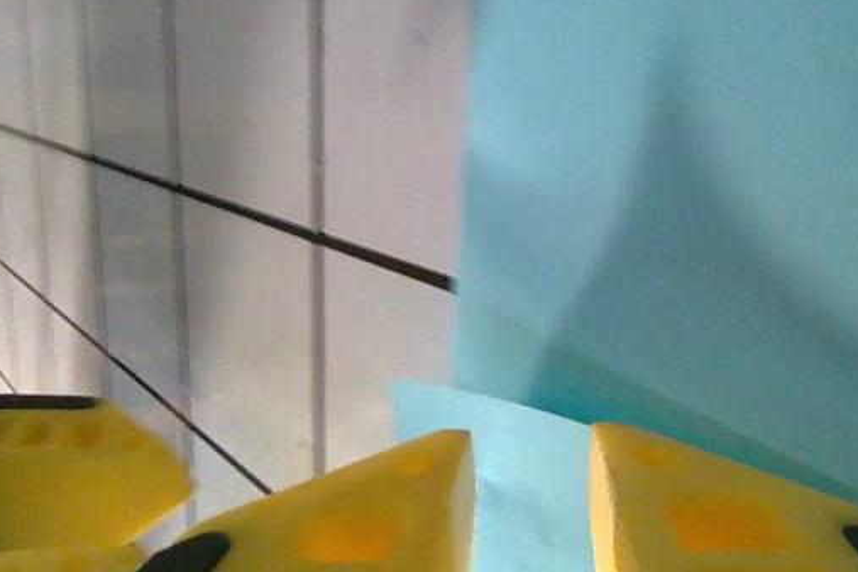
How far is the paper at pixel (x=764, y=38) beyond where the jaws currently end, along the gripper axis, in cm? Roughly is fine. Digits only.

4

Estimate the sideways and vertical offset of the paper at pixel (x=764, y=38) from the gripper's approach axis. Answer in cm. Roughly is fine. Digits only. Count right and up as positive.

(4, 5)

